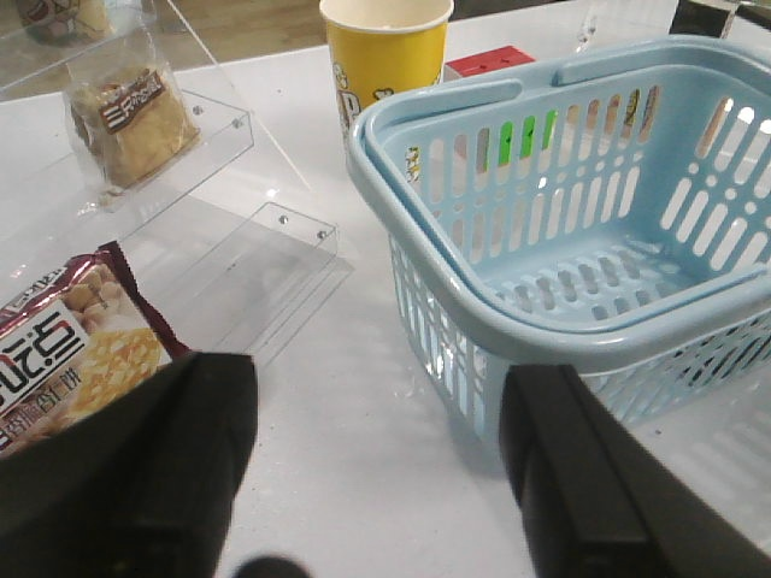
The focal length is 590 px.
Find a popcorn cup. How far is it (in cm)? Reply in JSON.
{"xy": [387, 42], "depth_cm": 49.5}
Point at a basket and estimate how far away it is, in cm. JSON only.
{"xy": [571, 205], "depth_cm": 51.2}
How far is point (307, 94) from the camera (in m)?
0.77
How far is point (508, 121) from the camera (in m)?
0.42
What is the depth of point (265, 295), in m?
0.52
